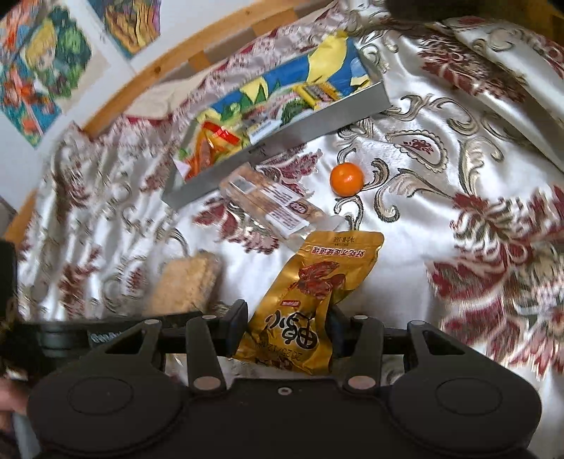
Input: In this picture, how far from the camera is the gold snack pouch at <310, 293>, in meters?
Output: It's about 0.13 meters away.
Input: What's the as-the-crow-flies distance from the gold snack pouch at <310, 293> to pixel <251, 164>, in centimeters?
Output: 23 centimeters
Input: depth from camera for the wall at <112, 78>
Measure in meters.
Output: Estimated at 0.56 meters.
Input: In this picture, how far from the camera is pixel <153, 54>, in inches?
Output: The camera is 22 inches from pixel <153, 54>.
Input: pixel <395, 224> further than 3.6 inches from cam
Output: Yes
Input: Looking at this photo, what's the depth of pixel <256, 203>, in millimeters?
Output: 254 millimeters or so.
